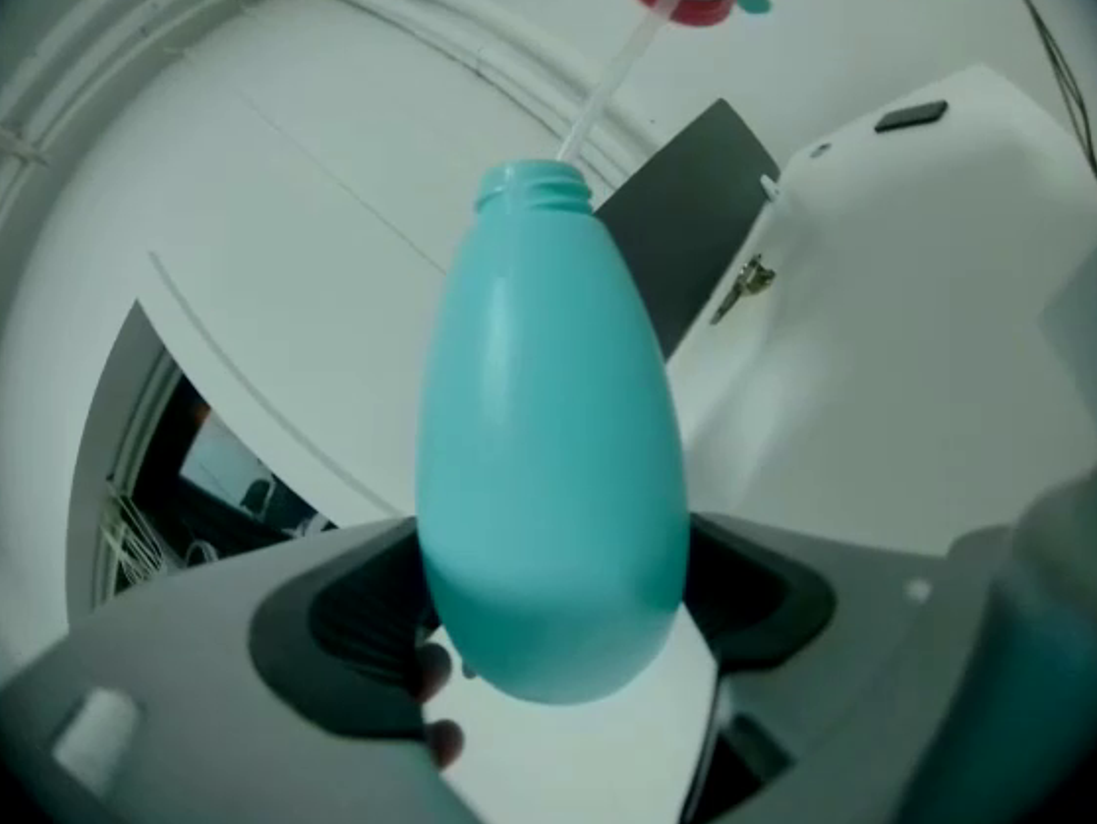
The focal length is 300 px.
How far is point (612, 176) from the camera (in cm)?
67.3
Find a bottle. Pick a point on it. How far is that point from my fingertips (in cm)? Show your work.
Where the fingertips would meet: pixel (564, 506), depth ≈ 11.0 cm
Bottle: pixel (551, 470), depth ≈ 6.6 cm
Ahead = object depth − fingertip depth = 6.6 − 11.0 = -4.4 cm
Right of the fingertips ≈ -0.6 cm
Down from the fingertips ≈ -3.0 cm
Total distance = √(ahead² + right² + down²) = √((-4.4)² + (-0.6)² + (-3.0)²) = 5.4 cm
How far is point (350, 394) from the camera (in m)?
0.529
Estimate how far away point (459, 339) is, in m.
0.076
